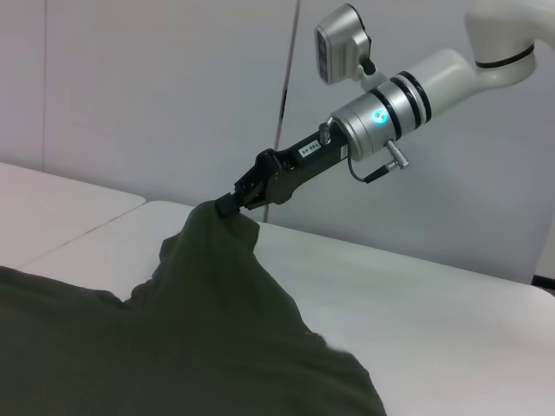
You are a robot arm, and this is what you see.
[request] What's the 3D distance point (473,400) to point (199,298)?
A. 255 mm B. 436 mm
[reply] A
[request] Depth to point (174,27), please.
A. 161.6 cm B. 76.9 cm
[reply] B
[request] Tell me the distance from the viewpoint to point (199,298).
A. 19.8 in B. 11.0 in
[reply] A
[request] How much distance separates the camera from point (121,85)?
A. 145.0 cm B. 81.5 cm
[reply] B
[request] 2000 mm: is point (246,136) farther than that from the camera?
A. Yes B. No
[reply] B
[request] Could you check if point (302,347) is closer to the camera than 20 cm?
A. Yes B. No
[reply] B
